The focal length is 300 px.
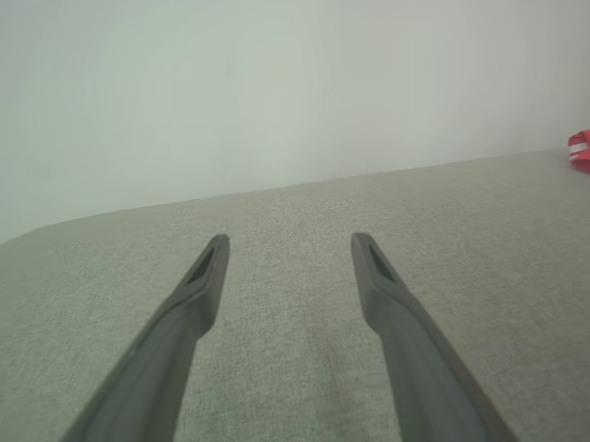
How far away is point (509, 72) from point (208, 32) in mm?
493

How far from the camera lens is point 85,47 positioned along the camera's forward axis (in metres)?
0.40

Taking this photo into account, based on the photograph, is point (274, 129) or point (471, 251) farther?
point (274, 129)

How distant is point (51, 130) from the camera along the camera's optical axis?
17.23 inches

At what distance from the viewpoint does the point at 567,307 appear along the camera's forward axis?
170 millimetres

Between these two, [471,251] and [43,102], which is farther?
[43,102]

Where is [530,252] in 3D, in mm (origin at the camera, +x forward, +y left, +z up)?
(213, -169, -23)

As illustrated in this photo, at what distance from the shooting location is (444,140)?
1.812 feet

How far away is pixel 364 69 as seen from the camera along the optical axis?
1.555 feet

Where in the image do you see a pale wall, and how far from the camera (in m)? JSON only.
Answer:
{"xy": [262, 92], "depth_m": 0.465}

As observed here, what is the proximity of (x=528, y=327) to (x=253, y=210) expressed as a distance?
0.23 metres

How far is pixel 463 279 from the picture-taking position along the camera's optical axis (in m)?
0.20

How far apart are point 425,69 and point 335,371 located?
50.4 centimetres

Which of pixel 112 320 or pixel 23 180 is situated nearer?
pixel 112 320

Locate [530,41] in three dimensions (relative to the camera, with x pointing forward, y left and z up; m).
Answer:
(0.495, -0.389, 0.298)

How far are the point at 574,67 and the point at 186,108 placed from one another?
0.67m

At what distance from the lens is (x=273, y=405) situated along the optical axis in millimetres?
139

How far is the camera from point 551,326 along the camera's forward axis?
0.528 ft
